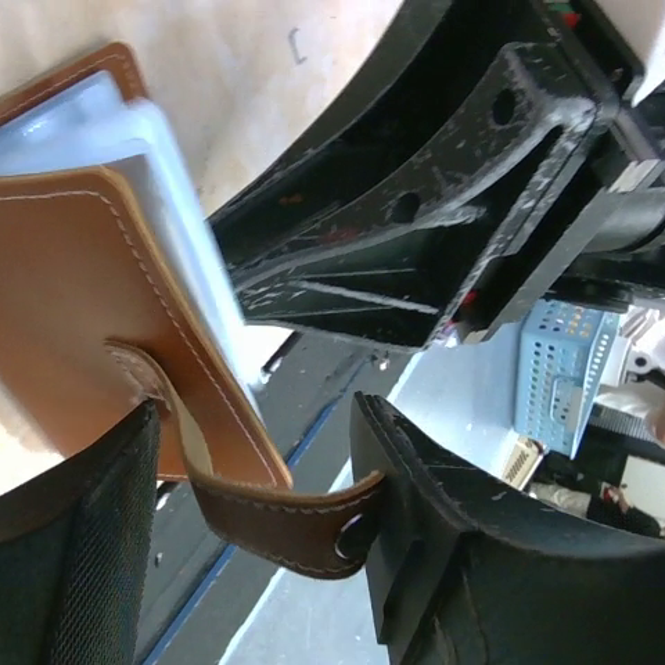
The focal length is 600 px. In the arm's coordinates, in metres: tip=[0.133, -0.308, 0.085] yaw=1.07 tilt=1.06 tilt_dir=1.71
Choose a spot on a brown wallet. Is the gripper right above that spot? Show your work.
Brown wallet: pixel (28, 250)
Spot straight below the gripper: (76, 351)
Gap right in the picture ≈ -0.042 m
Gap up in the picture ≈ 0.044 m
Picture right, in the arm's axes = (cos(yaw), sin(yaw)) = (cos(1.07), sin(1.07)) = (0.480, 0.877)
Picture up, in the arm's axes = (-sin(yaw), cos(yaw)) = (-0.877, 0.480)
Move = gap right × picture right + gap up × picture up = -0.042 × (0.480, 0.877) + 0.044 × (-0.877, 0.480) = (-0.059, -0.016) m
Goal = tip + move = (0.133, -0.308) + (-0.059, -0.016) = (0.074, -0.324) m
Length of the move = √((-0.059)² + (-0.016)²) = 0.061 m
Lined up (within 0.02 m)? 0.061 ≥ 0.02, so no
